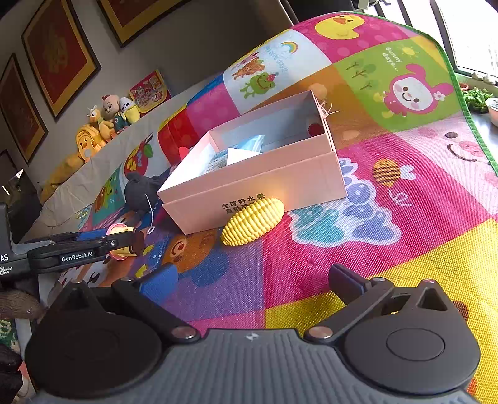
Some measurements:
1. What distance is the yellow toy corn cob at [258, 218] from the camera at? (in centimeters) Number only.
20.7
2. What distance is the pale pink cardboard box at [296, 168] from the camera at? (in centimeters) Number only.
20.1
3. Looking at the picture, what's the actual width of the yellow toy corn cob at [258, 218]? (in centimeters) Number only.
3.0
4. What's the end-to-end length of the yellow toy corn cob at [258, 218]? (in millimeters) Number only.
67
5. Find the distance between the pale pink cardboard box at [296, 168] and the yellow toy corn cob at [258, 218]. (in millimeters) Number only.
55
